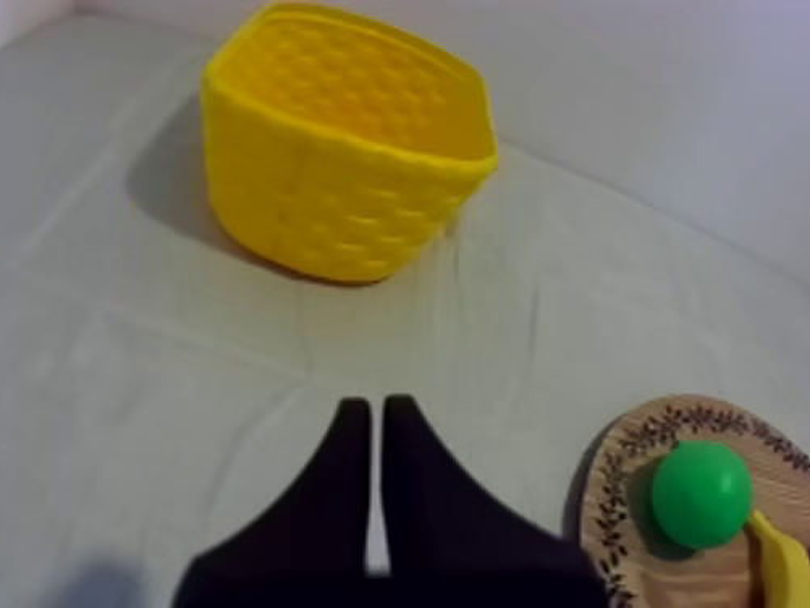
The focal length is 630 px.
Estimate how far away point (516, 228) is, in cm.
56.6
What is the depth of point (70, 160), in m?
0.45
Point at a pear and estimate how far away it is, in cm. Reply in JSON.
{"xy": [702, 495], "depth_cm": 31.9}
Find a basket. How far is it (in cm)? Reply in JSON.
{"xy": [343, 144], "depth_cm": 33.5}
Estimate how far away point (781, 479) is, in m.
0.41
